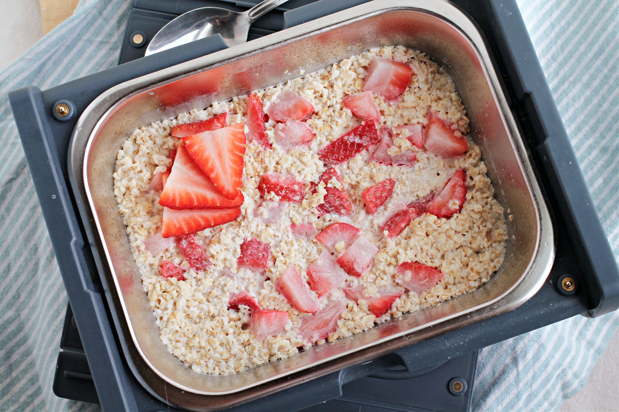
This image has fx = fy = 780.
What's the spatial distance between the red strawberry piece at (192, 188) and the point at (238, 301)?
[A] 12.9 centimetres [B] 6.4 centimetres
B
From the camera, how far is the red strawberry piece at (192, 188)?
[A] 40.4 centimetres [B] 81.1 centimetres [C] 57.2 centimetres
A
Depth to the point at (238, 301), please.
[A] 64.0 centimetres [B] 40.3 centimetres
B
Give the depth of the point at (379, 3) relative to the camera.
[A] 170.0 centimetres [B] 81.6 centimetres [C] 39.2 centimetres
C
